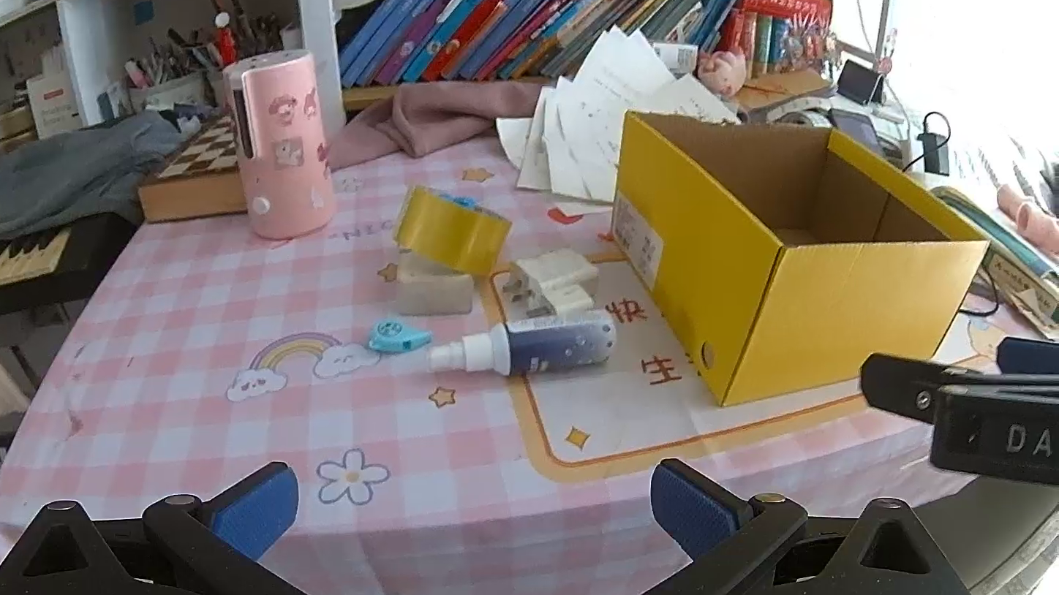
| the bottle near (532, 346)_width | 1.3 inches |
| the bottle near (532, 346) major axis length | 4.6 inches |
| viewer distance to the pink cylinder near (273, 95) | 15.7 inches |
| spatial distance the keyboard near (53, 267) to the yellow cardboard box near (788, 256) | 25.5 inches |
